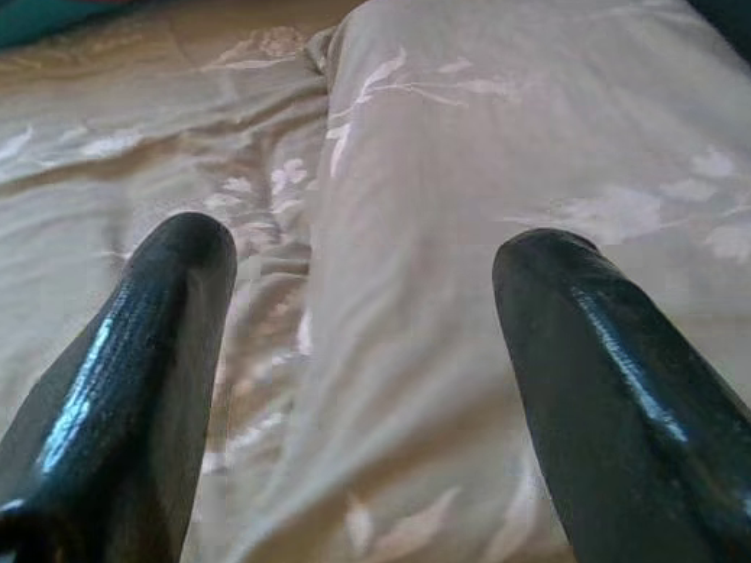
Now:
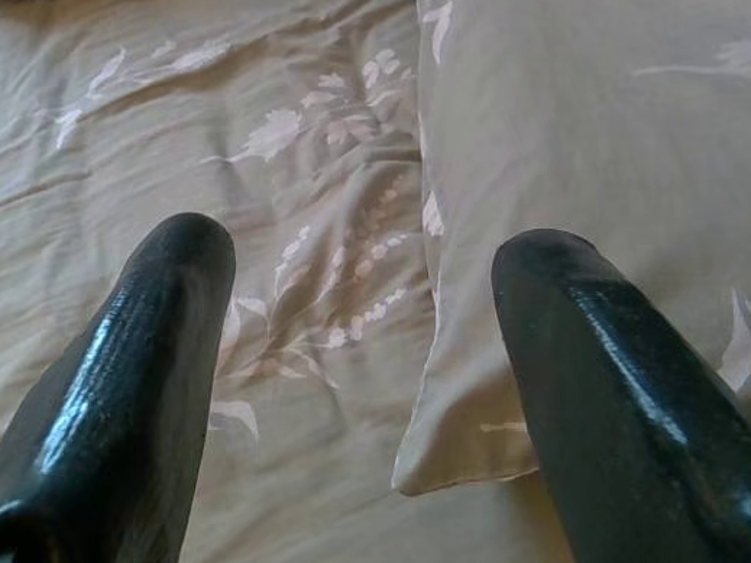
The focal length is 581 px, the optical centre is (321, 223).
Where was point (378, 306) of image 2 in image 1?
[252, 430]
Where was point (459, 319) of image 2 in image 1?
[318, 462]
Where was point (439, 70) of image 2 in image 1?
[336, 190]
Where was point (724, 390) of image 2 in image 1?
on the gripper
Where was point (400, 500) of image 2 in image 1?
out of view
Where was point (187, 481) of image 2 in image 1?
on the gripper
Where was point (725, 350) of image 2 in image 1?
hidden
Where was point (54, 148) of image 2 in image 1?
out of view
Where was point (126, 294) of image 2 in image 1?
on the gripper
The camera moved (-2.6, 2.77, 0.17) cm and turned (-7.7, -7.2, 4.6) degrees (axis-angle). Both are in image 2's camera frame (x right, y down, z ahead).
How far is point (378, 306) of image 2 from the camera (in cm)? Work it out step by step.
Match in image 1: (252, 430)
Lens distortion: small
Without the rotation = (252, 430) rotated by (7.7, 7.2, -4.6) degrees = (340, 346)
Parallax in y = 346 - 306 = 40 px
Pixels from centre = 346 - 223 = 123 px
Depth = (focal length · move down - pixels from centre · move ahead) / parallax = (581 · 2.77 - 123 · 0.17) / 40 = (1609.37 - 20.91) / 40 = 1588.46 / 40 = 39.7 cm
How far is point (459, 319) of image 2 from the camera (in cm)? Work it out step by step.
Match in image 1: (318, 462)
Lens distortion: small
Without the rotation = (318, 462) rotated by (7.7, 7.2, -4.6) degrees = (405, 373)
Parallax in x = 405 - 459 = -54 px
Pixels from centre = 405 - 321 = 84 px
Depth = (focal length · move right - pixels from centre · move ahead) / parallax = (581 · (-2.6) - 84 · 0.17) / (-54) = (-1510.6 - 14.28) / (-54) = -1524.88 / (-54) = 28.2 cm
